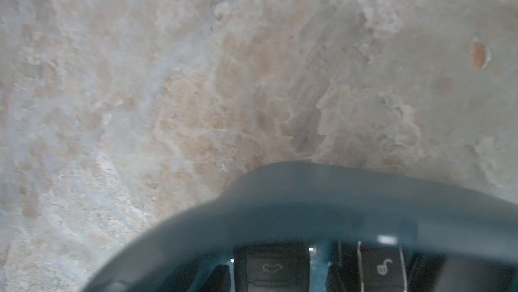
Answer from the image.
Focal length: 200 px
<question>Estimate the distance from the fingertips to the black car key @ (271, 281). Answer in mm. Number only.</question>
<answer>17</answer>
